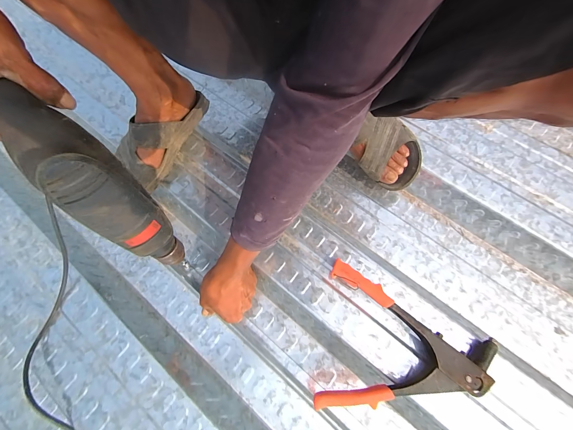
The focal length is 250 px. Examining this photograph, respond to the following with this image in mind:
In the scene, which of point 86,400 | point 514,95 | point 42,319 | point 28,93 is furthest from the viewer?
point 42,319

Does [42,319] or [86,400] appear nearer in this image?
[86,400]

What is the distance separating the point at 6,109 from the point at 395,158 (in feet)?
1.621

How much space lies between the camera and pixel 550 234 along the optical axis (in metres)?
0.417

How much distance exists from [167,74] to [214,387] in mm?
507

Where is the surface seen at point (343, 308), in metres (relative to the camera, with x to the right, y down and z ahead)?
(0.089, 0.145, 0.392)

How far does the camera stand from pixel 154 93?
40.2 cm

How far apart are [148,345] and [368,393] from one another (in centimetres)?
33.2

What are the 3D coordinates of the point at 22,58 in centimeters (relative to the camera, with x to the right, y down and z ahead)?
(-20.4, -12.0, 19.3)

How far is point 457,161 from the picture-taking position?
0.469m

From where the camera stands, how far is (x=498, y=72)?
135mm

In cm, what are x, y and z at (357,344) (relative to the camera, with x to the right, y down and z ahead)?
(10.6, 19.4, 37.4)

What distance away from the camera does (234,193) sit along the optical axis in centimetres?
46.8

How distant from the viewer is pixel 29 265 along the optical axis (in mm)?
426

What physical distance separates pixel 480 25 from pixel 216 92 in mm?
584

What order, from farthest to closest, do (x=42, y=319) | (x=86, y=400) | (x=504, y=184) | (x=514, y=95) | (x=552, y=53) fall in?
(x=504, y=184) > (x=42, y=319) > (x=86, y=400) > (x=514, y=95) > (x=552, y=53)

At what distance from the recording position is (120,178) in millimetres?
237

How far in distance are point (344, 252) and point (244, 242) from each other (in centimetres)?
19.4

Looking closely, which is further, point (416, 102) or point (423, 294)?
point (423, 294)

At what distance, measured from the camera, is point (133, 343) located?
14.92 inches

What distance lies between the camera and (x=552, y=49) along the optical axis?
0.378ft

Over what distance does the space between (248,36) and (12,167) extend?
627 millimetres

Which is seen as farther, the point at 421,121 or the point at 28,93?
the point at 421,121
